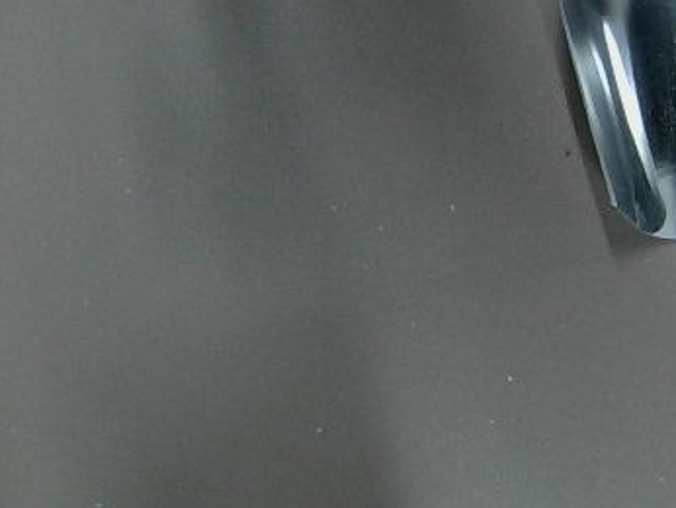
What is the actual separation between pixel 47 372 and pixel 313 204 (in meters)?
0.116

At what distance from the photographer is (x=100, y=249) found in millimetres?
338

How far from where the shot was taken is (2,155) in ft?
1.124

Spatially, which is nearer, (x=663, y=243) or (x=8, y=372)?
(x=663, y=243)

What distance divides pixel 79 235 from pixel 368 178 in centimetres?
11.0

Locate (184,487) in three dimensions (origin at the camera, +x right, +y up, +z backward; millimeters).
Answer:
(-55, -84, -334)

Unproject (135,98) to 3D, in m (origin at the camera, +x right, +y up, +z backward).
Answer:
(-0.076, 0.058, -0.337)

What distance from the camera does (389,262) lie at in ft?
1.072

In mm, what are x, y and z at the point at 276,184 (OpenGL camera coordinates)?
(-23, 26, -331)

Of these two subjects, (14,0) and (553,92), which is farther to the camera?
(14,0)

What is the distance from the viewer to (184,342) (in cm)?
33.4

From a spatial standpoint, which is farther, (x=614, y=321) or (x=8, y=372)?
(x=8, y=372)

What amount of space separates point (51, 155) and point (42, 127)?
0.011 metres

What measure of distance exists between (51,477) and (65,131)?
12.7 cm

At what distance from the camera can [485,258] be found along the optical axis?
0.323m

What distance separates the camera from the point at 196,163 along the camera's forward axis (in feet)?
1.098

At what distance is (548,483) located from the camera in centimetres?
32.0

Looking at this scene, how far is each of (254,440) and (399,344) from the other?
0.205ft

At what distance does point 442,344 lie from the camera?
324mm

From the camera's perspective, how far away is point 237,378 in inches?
13.08

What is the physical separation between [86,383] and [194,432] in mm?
44
